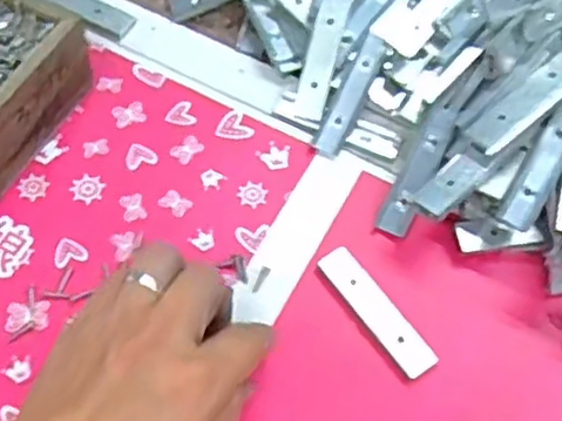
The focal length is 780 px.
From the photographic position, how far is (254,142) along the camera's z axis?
18.51 inches

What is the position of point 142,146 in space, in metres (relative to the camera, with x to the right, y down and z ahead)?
(-0.083, -0.039, 0.463)

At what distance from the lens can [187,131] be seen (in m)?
0.47

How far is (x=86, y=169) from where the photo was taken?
454 millimetres

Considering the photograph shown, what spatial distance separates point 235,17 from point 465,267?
0.22 m

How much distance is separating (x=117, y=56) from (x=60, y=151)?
0.253 feet

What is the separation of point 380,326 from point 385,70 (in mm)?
157

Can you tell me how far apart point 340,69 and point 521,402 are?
0.707 ft

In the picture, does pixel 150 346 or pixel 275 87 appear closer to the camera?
pixel 150 346

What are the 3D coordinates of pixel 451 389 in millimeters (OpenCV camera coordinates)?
(87, 92, 399)

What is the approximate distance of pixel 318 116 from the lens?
47.2 cm

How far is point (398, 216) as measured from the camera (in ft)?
1.45

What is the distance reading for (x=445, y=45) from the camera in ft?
1.52

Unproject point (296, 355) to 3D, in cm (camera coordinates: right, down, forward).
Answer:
(0.8, 7.5, 40.1)

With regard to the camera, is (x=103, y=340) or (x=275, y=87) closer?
(x=103, y=340)

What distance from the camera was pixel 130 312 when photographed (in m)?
0.33

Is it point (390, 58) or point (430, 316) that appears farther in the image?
point (390, 58)

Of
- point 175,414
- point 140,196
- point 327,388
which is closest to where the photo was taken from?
point 175,414

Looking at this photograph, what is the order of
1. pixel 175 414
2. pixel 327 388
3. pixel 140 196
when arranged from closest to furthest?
1. pixel 175 414
2. pixel 327 388
3. pixel 140 196

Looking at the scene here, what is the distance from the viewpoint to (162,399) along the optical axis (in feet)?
0.98

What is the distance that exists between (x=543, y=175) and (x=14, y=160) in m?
0.29

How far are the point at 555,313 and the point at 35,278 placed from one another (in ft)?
0.93

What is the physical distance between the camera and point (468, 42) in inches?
17.99
